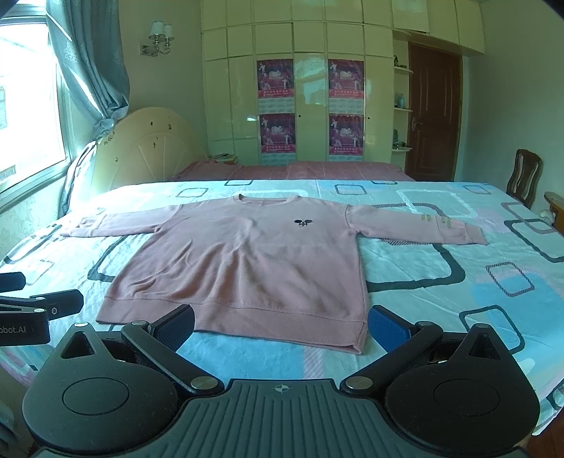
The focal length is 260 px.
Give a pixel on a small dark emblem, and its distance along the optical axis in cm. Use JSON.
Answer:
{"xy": [303, 223], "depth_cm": 65.4}

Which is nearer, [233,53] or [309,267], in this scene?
[309,267]

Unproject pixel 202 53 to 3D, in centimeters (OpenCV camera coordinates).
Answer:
(-88.2, -209.8, 223.5)

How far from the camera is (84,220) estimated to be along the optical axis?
27.34 inches

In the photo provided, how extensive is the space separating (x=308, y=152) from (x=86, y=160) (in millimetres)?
2262

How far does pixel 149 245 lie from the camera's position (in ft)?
1.874

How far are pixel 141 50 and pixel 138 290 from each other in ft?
6.155

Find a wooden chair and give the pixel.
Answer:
[523, 176]

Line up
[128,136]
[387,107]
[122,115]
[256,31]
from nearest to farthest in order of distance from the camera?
1. [122,115]
2. [128,136]
3. [256,31]
4. [387,107]

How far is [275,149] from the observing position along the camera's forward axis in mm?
2792

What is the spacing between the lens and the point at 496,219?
0.631m

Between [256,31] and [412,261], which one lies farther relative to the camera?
[256,31]

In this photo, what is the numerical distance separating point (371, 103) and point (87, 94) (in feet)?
8.565

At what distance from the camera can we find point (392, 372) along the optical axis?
61 mm

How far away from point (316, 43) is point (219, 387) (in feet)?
9.881

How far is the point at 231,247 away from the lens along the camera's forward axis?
21.95 inches

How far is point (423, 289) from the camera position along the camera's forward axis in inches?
16.33

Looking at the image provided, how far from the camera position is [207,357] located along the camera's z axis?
0.317 metres

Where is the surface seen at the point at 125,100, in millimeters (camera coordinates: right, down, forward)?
(-857, -785, 1087)
